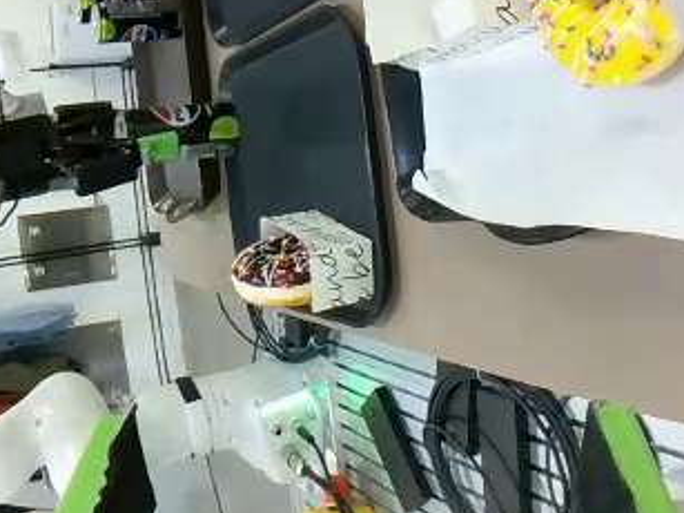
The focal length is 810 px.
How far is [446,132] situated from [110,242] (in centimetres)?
267.4

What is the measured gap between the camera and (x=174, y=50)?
88.4cm

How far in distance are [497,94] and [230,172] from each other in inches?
17.00

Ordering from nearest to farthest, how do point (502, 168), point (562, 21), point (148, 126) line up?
1. point (562, 21)
2. point (502, 168)
3. point (148, 126)

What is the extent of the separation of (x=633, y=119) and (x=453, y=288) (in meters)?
0.233

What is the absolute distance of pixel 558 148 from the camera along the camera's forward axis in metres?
0.388

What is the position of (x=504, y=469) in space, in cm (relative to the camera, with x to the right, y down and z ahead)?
(14.6, 19.2, 70.7)

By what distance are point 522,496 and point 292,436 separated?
0.363 m

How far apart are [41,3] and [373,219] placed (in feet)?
7.960

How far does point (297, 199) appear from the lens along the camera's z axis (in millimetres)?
691

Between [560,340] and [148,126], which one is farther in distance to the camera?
[148,126]

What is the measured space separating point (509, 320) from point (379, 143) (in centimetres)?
16.5

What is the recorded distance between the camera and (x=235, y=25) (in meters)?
0.745

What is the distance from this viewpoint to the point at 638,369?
412 millimetres

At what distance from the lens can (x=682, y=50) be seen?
0.962ft

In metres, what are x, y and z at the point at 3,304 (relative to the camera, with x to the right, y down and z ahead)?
(-1.266, 0.190, 2.868)

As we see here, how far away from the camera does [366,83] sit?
581 millimetres

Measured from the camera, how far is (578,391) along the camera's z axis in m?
0.452

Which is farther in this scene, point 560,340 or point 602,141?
point 560,340

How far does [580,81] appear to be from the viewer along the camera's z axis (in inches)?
13.35

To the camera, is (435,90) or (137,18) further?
(137,18)

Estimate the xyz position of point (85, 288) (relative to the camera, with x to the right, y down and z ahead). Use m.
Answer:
(-0.967, 0.129, 2.970)

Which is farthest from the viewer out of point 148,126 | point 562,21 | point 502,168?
point 148,126
